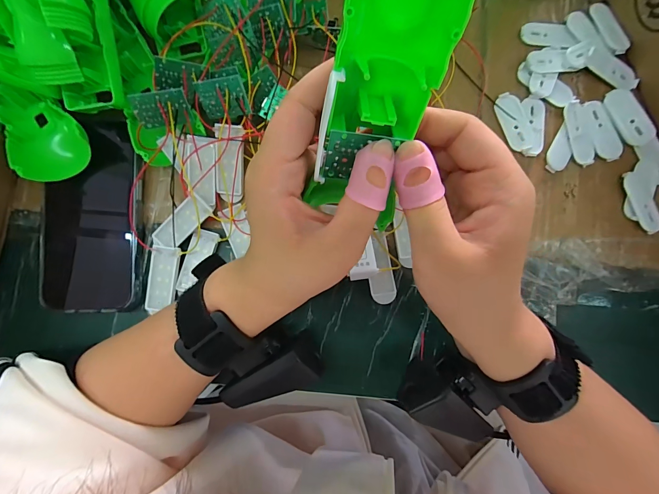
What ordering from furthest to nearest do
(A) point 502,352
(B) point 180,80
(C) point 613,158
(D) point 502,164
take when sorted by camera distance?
(C) point 613,158, (B) point 180,80, (A) point 502,352, (D) point 502,164

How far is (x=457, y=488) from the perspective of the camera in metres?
0.233

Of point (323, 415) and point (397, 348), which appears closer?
point (397, 348)

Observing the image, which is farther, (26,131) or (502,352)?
(26,131)

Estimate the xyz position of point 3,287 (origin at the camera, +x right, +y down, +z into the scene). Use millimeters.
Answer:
(-263, 33, 259)

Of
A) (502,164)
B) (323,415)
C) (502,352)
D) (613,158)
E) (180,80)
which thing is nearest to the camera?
(502,164)

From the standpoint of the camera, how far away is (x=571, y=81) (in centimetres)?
26.9

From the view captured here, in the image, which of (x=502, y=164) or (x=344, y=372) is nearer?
(x=502, y=164)

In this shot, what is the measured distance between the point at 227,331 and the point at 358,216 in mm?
100

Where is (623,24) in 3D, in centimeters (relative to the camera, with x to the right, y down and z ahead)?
(23.9, -18.2, 26.4)

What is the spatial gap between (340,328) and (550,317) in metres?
0.170

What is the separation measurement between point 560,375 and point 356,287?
0.140 m

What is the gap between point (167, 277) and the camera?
0.253 metres

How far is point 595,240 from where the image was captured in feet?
0.829

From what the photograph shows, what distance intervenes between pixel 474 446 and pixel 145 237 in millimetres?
426

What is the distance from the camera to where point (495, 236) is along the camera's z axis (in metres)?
0.140

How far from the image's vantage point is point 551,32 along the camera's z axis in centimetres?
27.1

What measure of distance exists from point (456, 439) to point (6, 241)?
1.640 ft

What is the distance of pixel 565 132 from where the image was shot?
0.842ft

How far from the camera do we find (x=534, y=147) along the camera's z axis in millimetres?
257

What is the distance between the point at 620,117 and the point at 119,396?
0.413 meters

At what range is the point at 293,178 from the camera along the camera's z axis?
14.6cm

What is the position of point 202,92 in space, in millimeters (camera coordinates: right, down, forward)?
(-90, -110, 230)
